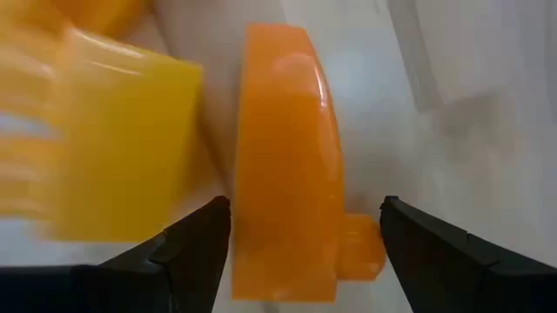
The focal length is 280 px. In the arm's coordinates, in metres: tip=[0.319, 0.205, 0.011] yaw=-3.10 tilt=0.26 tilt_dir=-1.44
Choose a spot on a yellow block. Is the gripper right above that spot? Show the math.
Yellow block: at (122, 138)
Where the gripper would land: (307, 208)
Offset right in the image: about -0.062 m
Offset up in the image: about 0.028 m
Image right, in the arm's axes = (cos(yaw), sin(yaw)) = (cos(-3.10), sin(-3.10)) = (-0.999, -0.042)
Image up, in the arm's axes = (-sin(yaw), cos(yaw)) = (0.042, -0.999)
Move = offset right * image right + offset up * image up = -0.062 * (-0.999, -0.042) + 0.028 * (0.042, -0.999) = (0.063, -0.025) m
Goal = tip + move = (0.319, 0.205) + (0.063, -0.025) = (0.382, 0.180) m
Distance to move = sqrt(0.063^2 + (-0.025)^2) = 0.068 m
Lined up (within 0.02 m)? 0.068 >= 0.02, so no
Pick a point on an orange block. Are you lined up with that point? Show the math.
Orange block: at (287, 209)
Where the gripper would land: (307, 208)
Offset right in the image: about -0.007 m
Offset up in the image: about 0.002 m
Image right, in the arm's axes = (cos(yaw), sin(yaw)) = (cos(-3.10), sin(-3.10)) = (-0.999, -0.042)
Image up, in the arm's axes = (-sin(yaw), cos(yaw)) = (0.042, -0.999)
Move = offset right * image right + offset up * image up = -0.007 * (-0.999, -0.042) + 0.002 * (0.042, -0.999) = (0.007, -0.002) m
Goal = tip + move = (0.319, 0.205) + (0.007, -0.002) = (0.326, 0.203) m
Distance to move = sqrt(0.007^2 + (-0.002)^2) = 0.007 m
Lined up (within 0.02 m)? 0.007 < 0.02, so yes
